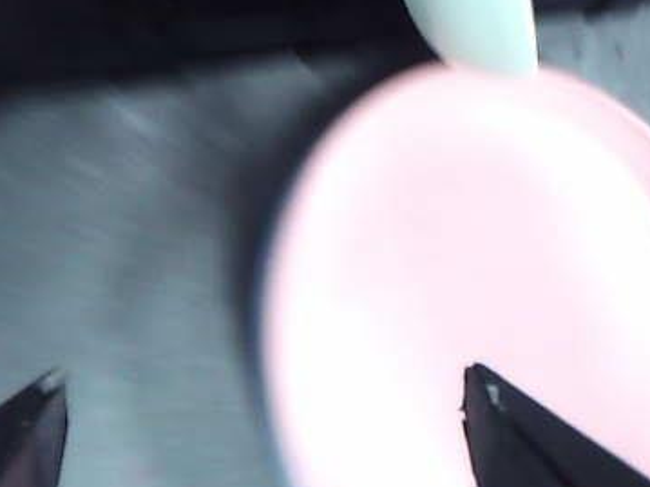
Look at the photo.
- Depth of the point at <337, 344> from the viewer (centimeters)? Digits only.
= 28.7
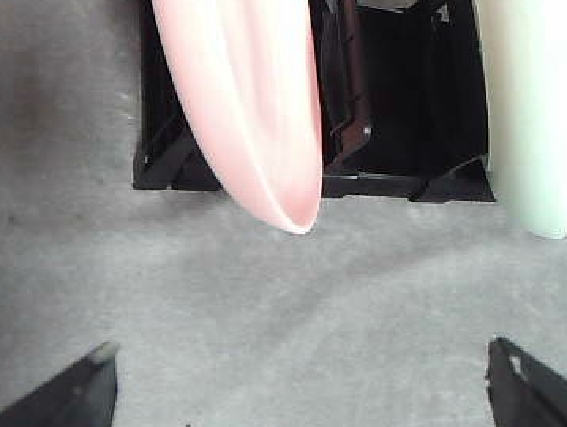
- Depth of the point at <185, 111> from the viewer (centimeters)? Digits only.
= 22.8
